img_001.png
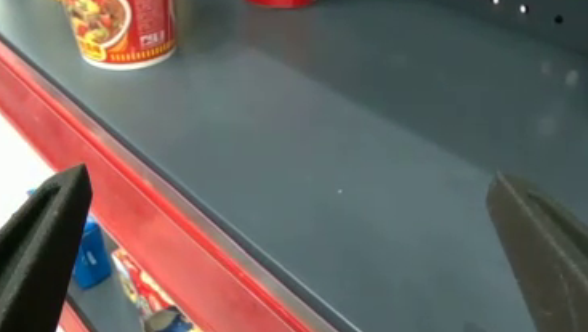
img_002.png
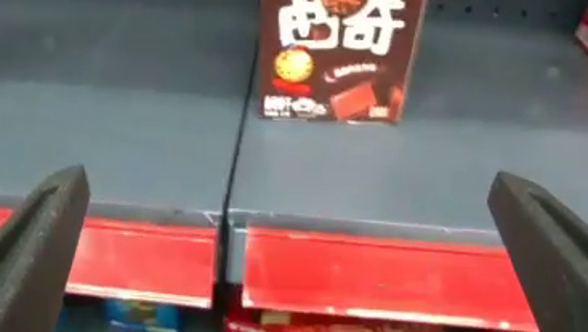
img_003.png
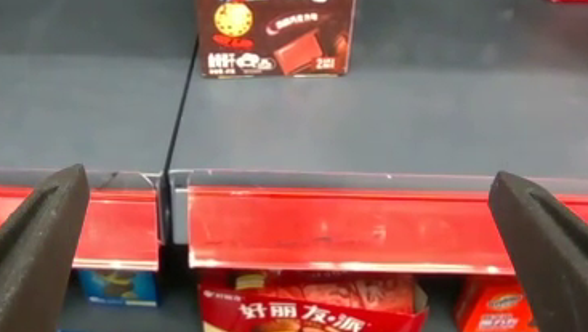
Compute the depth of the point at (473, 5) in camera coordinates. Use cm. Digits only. 44.7
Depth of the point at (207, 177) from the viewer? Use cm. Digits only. 27.1
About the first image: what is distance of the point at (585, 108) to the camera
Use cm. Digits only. 34.1
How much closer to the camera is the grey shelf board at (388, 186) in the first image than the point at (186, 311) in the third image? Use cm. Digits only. 37.7
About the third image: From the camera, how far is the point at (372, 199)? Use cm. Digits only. 27.0
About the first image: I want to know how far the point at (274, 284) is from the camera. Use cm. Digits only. 23.4
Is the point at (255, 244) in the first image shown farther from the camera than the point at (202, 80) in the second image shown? no
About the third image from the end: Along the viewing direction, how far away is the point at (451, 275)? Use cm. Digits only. 24.0
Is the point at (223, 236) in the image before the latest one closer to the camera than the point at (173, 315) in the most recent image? yes
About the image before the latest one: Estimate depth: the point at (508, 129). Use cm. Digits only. 36.6
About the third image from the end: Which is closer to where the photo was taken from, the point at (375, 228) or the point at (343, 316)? point at (343, 316)
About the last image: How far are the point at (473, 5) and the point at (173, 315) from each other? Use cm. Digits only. 48.3
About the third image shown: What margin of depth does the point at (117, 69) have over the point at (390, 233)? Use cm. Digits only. 6.9
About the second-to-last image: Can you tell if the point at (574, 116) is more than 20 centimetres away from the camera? yes
